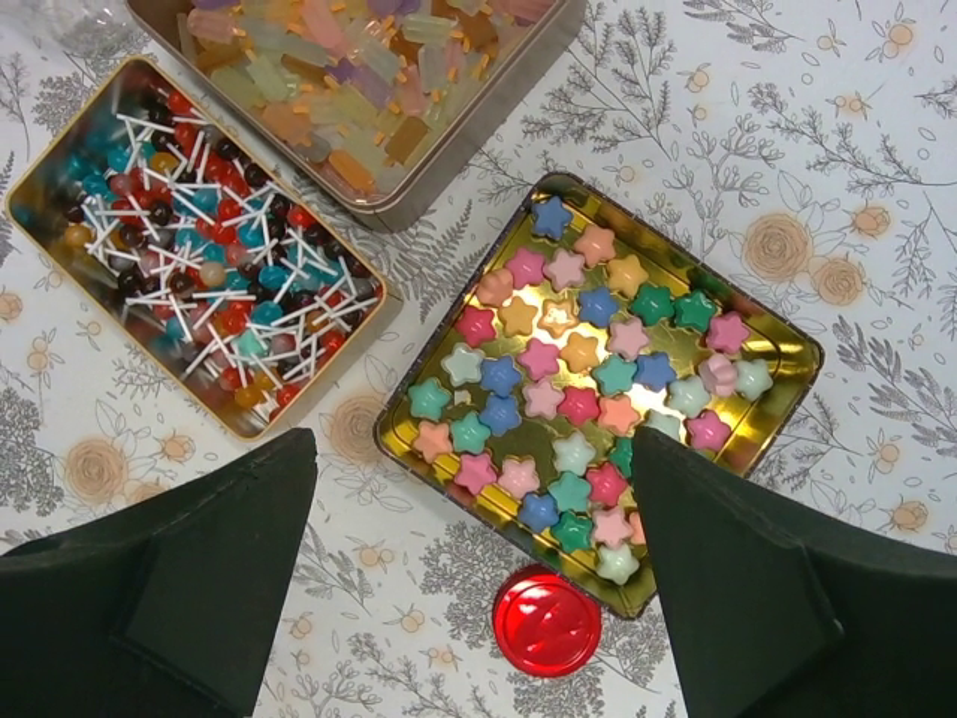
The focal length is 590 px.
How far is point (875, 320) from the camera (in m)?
0.34
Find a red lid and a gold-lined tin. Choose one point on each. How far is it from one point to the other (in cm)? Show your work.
Red lid: pixel (546, 624), depth ≈ 33.8 cm
Gold-lined tin: pixel (793, 355), depth ≈ 30.8 cm
Gap in the image plane ≈ 20.0 cm
Depth gap = 33.8 - 30.8 = 3.0 cm
Total distance = √(gap in the image plane² + depth gap²) = √(20.0² + 3.0²) = 20.2 cm
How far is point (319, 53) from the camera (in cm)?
33.8
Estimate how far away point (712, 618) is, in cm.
10.0
